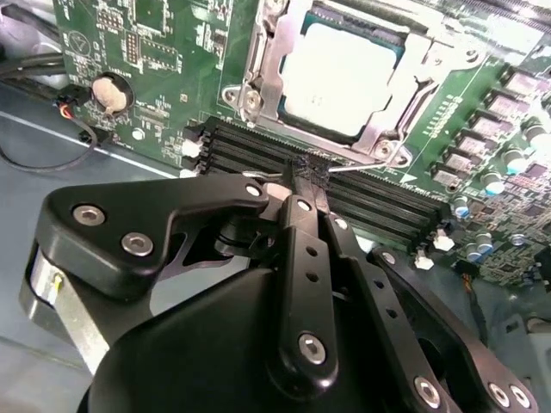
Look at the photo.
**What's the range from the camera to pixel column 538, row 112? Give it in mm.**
Roughly 145 millimeters.

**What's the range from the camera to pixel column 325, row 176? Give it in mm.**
Roughly 157 millimeters.

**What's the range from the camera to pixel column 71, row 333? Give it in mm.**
Roughly 68 millimeters.

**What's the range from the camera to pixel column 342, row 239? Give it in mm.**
Roughly 116 millimeters.

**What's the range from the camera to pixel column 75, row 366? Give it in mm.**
Roughly 135 millimeters.

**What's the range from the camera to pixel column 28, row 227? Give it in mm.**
Roughly 170 millimeters.

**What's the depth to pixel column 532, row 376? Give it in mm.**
Roughly 160 millimeters.

